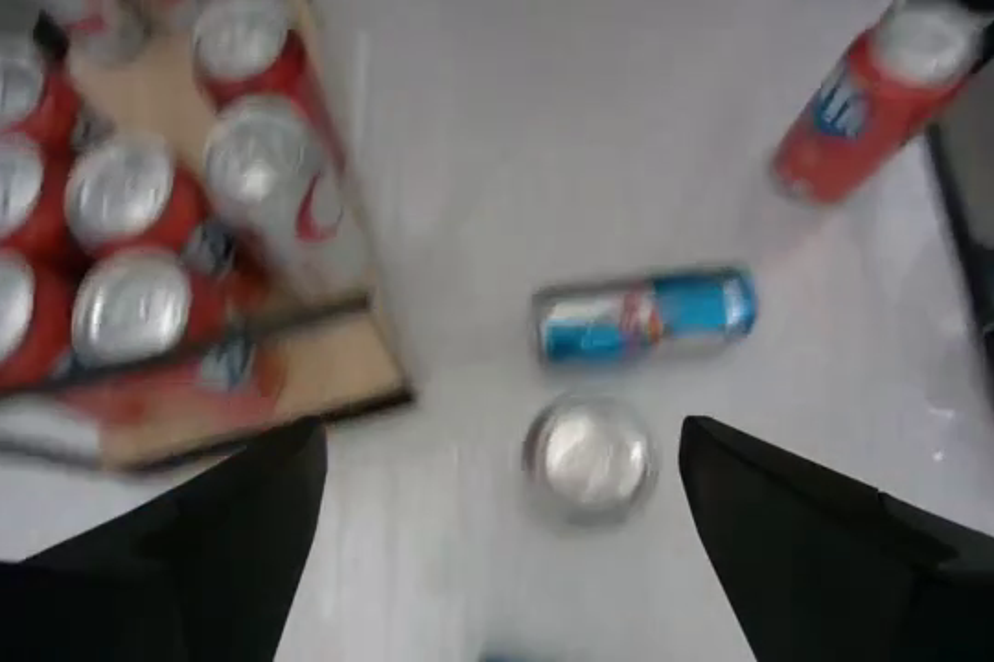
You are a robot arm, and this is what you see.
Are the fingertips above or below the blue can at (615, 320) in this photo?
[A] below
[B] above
[A]
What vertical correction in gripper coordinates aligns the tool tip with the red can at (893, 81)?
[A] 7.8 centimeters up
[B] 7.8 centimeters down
[A]
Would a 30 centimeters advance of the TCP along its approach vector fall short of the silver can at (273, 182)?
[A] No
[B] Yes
[A]
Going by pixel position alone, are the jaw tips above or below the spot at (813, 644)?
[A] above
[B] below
[A]
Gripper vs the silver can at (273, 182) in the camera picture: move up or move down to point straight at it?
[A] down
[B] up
[B]
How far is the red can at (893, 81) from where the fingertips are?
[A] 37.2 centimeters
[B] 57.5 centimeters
[A]
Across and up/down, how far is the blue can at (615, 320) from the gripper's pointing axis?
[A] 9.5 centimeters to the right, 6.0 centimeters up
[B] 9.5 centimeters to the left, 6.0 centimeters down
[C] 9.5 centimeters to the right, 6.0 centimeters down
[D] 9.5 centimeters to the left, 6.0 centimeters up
[C]
